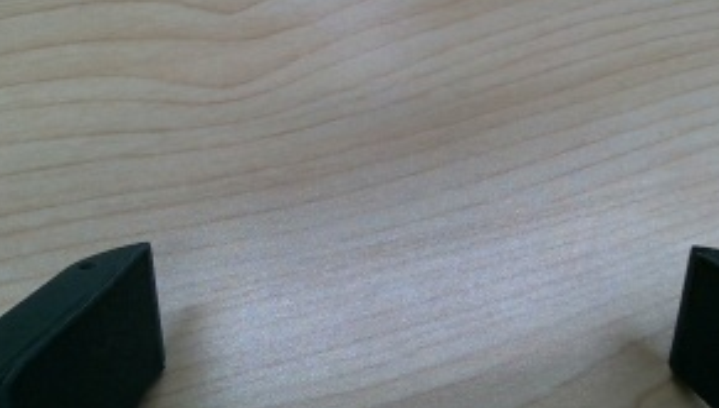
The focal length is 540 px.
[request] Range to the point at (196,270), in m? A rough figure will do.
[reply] I'd say 0.11 meters.
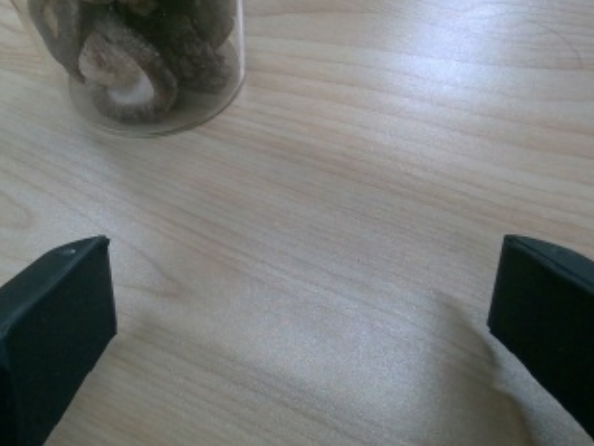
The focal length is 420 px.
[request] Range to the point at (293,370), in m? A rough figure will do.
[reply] I'd say 0.10 meters.
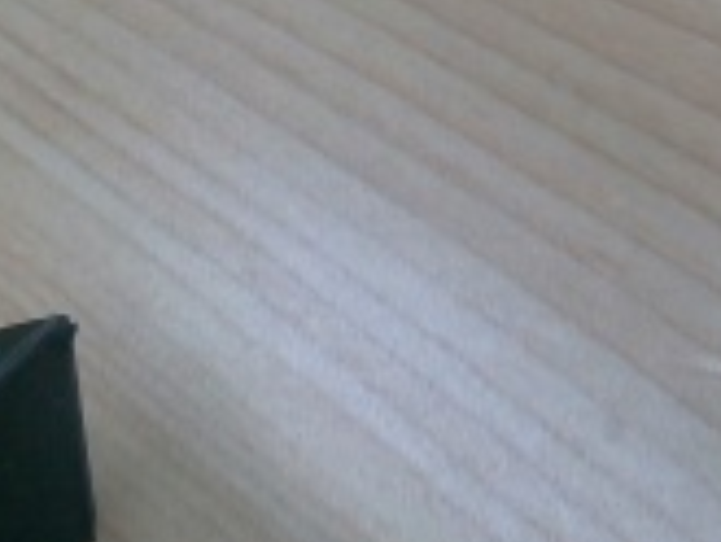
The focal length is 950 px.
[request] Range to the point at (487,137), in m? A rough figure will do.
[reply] I'd say 0.12 meters.
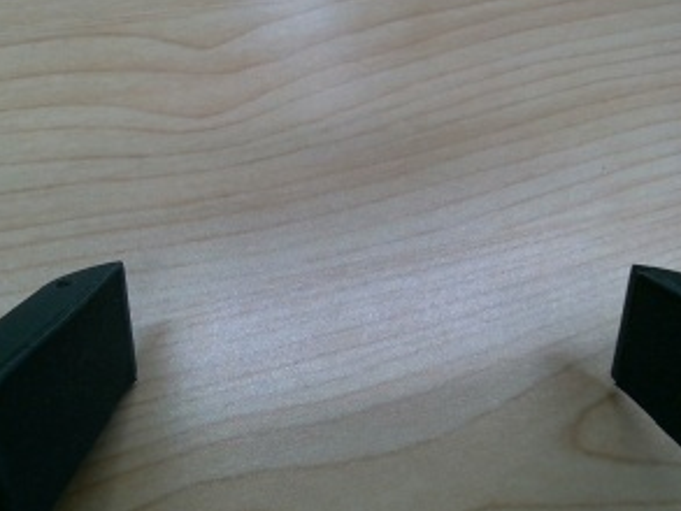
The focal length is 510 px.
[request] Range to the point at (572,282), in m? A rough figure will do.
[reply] I'd say 0.11 meters.
